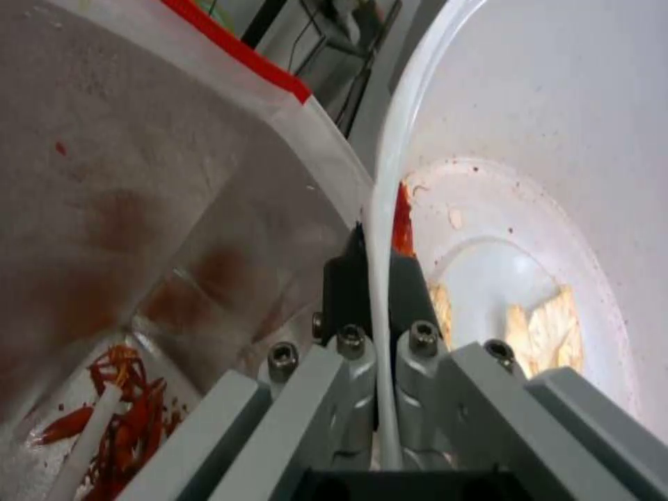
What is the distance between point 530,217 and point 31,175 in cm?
26.8

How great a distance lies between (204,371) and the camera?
378mm

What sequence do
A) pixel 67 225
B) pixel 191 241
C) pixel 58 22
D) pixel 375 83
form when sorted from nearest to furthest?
pixel 58 22, pixel 67 225, pixel 191 241, pixel 375 83

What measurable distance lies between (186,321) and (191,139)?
0.190 m

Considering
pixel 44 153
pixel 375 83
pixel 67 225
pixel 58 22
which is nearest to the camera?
pixel 58 22

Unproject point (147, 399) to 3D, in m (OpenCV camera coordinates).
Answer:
(-0.194, 0.117, 0.347)

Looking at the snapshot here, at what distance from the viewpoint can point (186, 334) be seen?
14.26 inches

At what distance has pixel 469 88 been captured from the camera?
0.558 feet

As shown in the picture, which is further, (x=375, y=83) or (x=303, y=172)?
(x=375, y=83)

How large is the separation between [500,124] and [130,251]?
0.895 ft

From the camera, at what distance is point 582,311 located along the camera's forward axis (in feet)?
0.634

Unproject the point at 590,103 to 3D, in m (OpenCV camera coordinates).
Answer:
(0.135, -0.058, 0.177)

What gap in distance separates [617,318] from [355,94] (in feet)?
7.236

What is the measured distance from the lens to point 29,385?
0.882 ft

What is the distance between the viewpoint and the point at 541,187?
0.199 m

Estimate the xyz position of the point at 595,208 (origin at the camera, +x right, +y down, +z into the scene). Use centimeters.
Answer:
(15.1, -1.8, 19.4)

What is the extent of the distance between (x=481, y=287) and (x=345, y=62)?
6.675ft

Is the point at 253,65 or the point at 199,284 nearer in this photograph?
the point at 253,65

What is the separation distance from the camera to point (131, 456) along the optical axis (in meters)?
0.312

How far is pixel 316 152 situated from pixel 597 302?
185mm

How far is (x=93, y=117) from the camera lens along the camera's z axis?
170 millimetres

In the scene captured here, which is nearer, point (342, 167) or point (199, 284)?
point (342, 167)

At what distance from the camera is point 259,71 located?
0.192m
